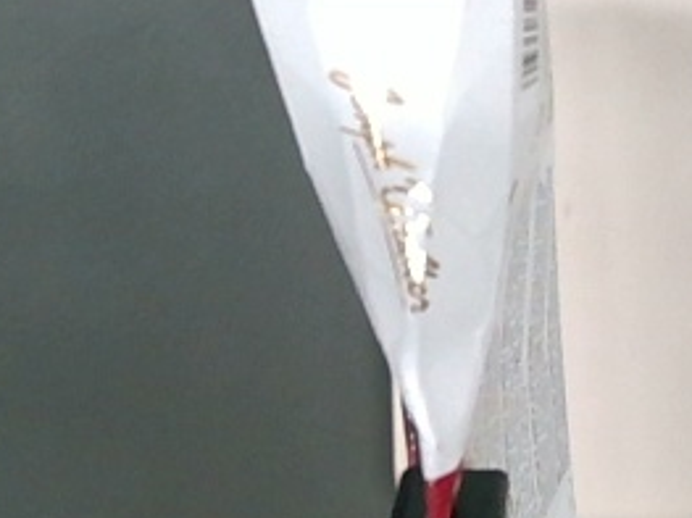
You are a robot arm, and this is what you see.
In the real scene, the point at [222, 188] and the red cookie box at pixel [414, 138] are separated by 29.3 centimetres, point to point.
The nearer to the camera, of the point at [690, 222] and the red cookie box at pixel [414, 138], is the red cookie box at pixel [414, 138].
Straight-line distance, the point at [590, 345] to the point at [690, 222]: 6.4 centimetres.
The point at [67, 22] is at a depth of 41.8 centimetres.
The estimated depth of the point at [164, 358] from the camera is 44.1 centimetres.
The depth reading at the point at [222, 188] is 42.1 centimetres.
